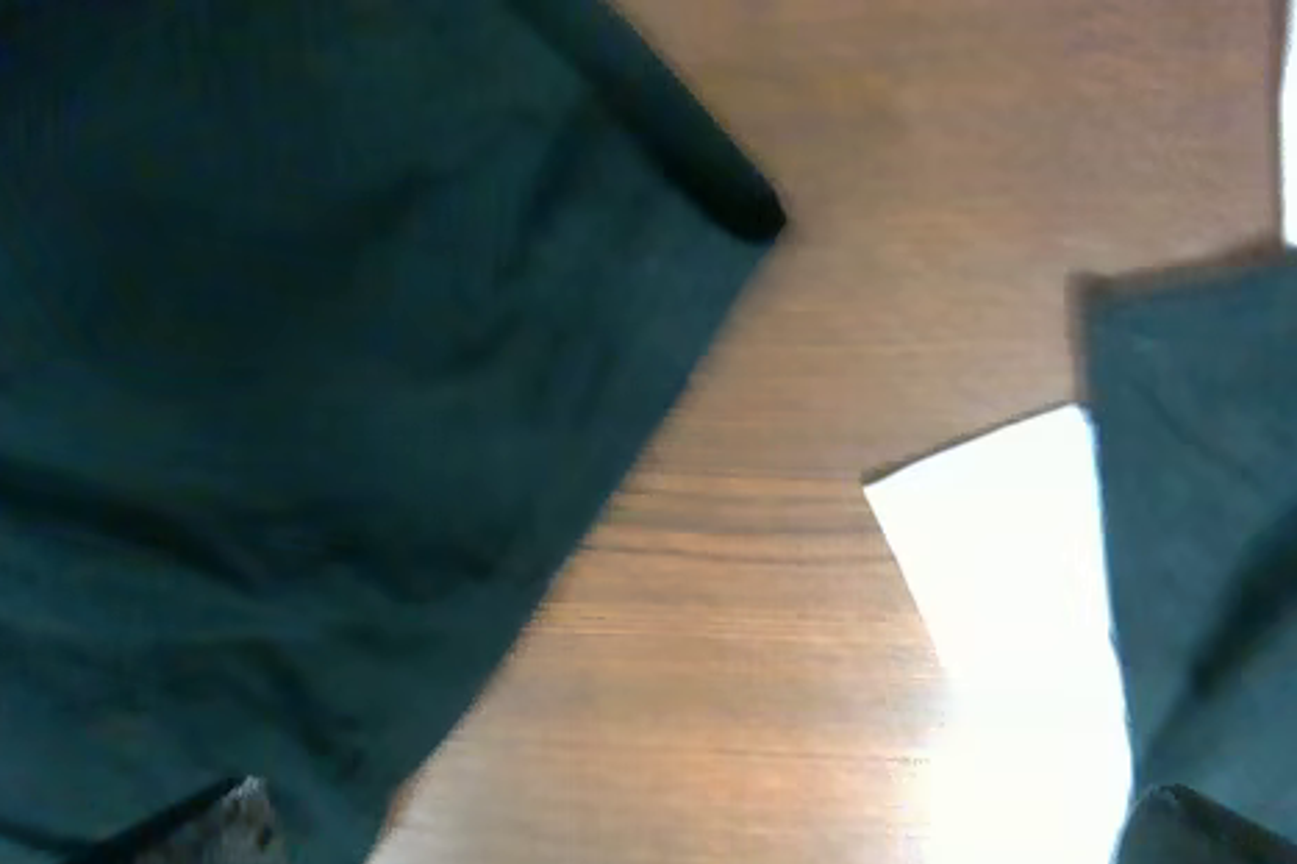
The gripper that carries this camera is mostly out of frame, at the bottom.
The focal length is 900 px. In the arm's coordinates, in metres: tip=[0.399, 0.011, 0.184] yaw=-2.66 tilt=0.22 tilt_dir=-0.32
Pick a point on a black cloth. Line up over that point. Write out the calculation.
Black cloth: pixel (284, 265)
Spot straight below the gripper: (798, 443)
Offset right in the image ≈ -0.167 m
Offset up in the image ≈ 0.052 m
Image right, in the arm's axes = (cos(yaw), sin(yaw)) = (cos(-2.66), sin(-2.66)) = (-0.886, -0.463)
Image up, in the arm's axes = (-sin(yaw), cos(yaw)) = (0.463, -0.886)
Move = offset right × image right + offset up × image up = -0.167 × (-0.886, -0.463) + 0.052 × (0.463, -0.886) = (0.172, 0.031) m
Goal = tip + move = (0.399, 0.011) + (0.172, 0.031) = (0.571, 0.042) m
Length of the move = √(0.172² + 0.031²) = 0.175 m
Lined up before moving (within 0.02 m)? 0.175 ≥ 0.02, so no
